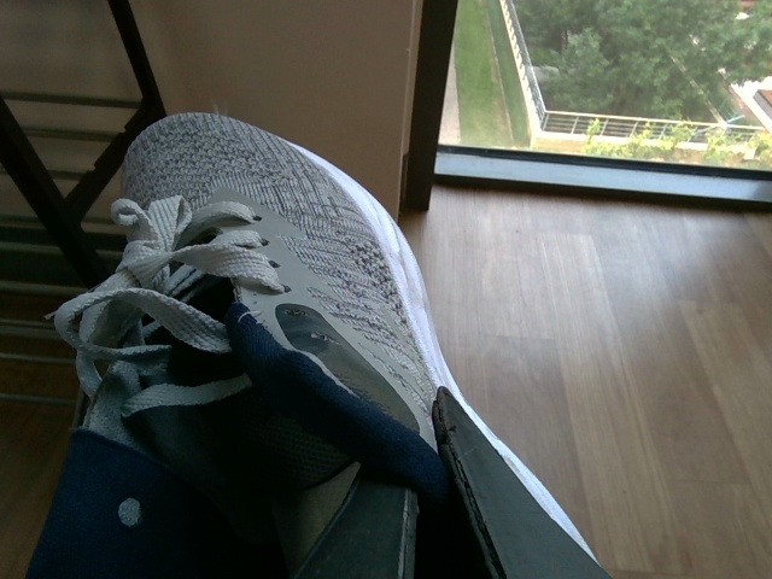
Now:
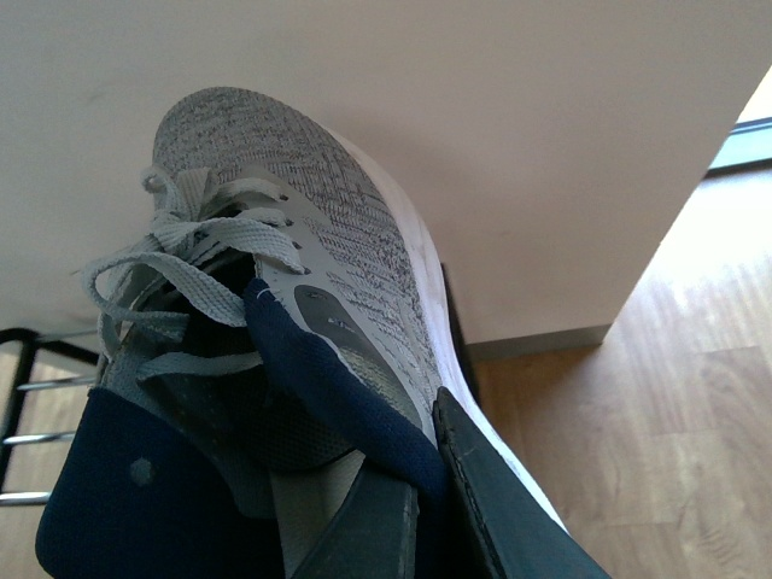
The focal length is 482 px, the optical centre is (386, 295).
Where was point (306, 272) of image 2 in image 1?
moved
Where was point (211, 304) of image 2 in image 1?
moved
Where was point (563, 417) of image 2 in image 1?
hidden
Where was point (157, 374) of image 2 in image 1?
moved
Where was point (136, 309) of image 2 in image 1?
moved
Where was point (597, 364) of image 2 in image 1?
hidden
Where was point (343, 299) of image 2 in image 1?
moved
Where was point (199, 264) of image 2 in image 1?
moved
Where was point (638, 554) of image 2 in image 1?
out of view
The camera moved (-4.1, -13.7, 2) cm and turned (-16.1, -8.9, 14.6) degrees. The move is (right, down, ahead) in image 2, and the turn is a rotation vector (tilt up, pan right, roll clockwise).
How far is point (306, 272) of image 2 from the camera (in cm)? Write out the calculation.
Match in image 1: it moved, so can't triangulate
Depth ≈ 11.4 cm
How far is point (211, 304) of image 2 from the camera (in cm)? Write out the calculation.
Match in image 1: it moved, so can't triangulate
Depth ≈ 10.4 cm
